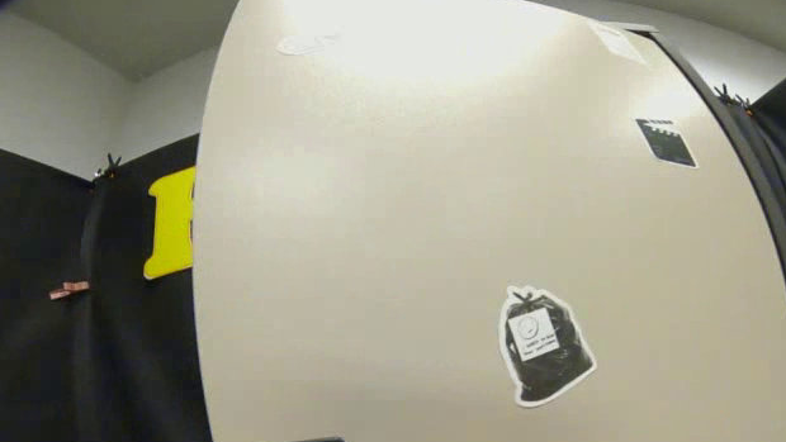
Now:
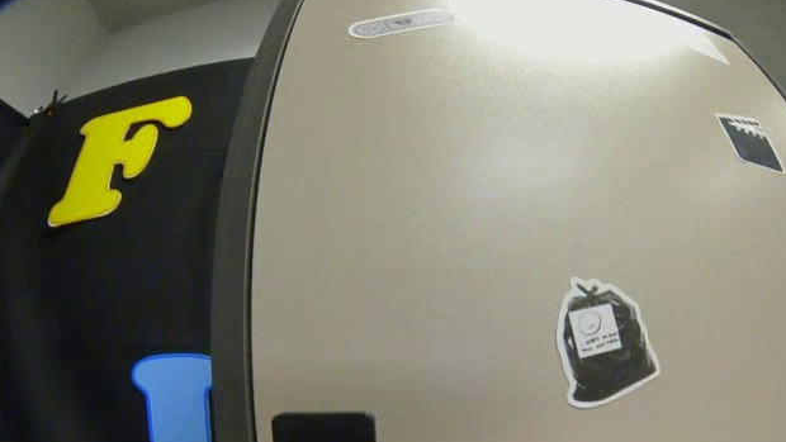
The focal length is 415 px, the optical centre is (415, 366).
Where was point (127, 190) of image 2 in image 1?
hidden
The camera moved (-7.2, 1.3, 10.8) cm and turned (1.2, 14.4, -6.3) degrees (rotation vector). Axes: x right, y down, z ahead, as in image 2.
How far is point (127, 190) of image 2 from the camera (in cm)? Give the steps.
Match in image 1: hidden, so can't triangulate
Depth: about 53.3 cm
